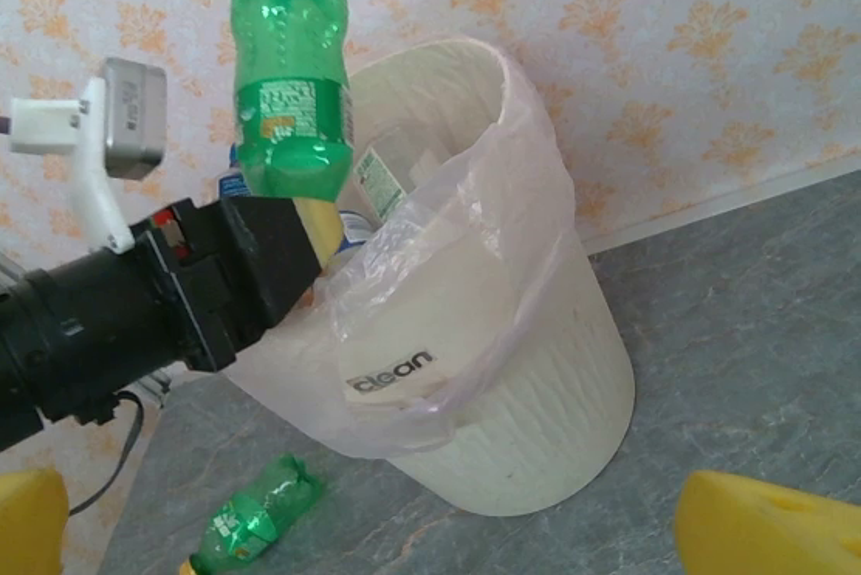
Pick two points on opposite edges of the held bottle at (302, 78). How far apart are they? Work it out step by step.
True size ≈ 5.5 cm
Edges: (234, 80), (345, 77)
Apparent size = √((345 − 234)² + (80 − 77)²) = 111 px
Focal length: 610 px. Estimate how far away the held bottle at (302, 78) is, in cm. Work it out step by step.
Distance from the camera = focal length × true size ÷ apparent size = 610 × 5.5 ÷ 111 = 30.2 cm
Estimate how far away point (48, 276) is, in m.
0.232
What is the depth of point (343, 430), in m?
0.334
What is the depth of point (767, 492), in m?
0.083
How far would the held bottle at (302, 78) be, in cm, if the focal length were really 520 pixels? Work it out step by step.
Distance from the camera = focal length × true size ÷ apparent size = 520 × 5.5 ÷ 111 = 25.8 cm
